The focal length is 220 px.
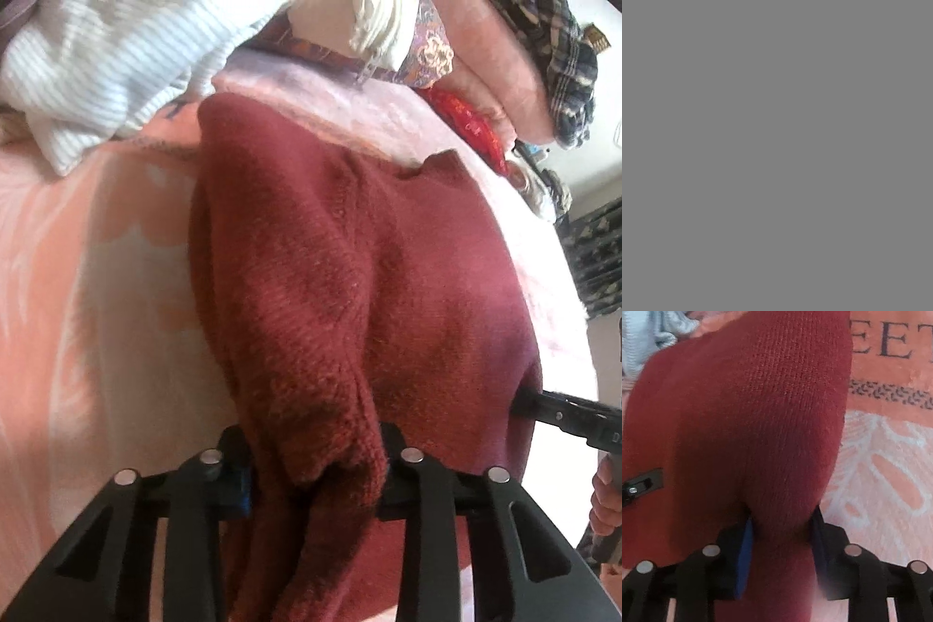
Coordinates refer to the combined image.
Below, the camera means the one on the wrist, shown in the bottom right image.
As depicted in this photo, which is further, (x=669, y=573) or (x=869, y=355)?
(x=869, y=355)

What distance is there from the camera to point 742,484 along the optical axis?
12.4 cm

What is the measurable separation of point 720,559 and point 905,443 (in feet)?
0.431

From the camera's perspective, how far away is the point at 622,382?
0.376 m

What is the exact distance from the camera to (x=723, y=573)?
7.3 centimetres

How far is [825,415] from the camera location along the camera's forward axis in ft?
0.367

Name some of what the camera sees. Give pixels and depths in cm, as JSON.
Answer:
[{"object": "sweater", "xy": [752, 399], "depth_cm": 11.5}]

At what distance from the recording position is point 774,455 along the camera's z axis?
0.374 feet

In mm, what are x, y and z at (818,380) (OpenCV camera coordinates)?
(22, -45, 110)

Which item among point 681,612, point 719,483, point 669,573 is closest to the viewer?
point 681,612

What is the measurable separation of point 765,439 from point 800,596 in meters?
0.096

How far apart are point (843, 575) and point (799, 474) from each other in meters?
0.056

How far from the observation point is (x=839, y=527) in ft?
0.322

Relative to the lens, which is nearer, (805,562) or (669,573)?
(669,573)

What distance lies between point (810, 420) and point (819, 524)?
0.052m

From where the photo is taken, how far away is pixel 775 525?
0.384ft

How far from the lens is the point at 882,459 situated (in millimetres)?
140

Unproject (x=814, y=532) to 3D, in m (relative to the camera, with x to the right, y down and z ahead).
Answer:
(0.018, 0.032, 0.103)
